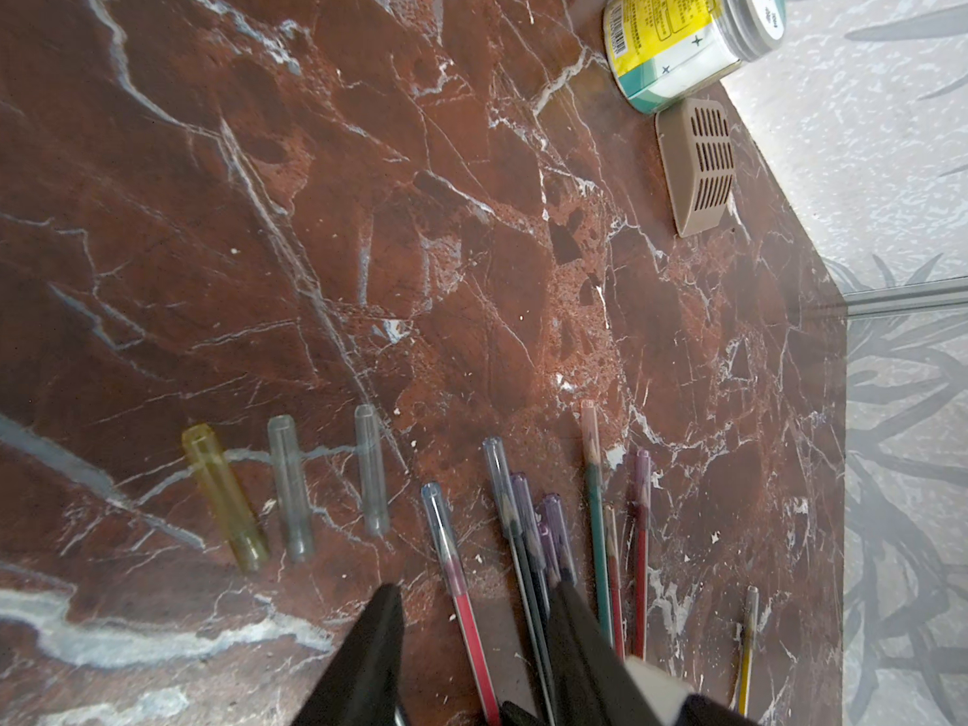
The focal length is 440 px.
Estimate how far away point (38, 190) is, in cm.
12.2
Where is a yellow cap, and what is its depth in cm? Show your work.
Location: (225, 502)
Edges: (191, 426), (259, 566)
Size in pixels = sqrt((259 - 191)^2 + (566 - 426)^2) = 156 px
Actual size: about 4.9 cm
Depth = focal length * actual size / size in pixels = 440 * 4.9 / 156 = 13.8 cm
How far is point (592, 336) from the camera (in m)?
0.276
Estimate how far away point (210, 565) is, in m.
0.141
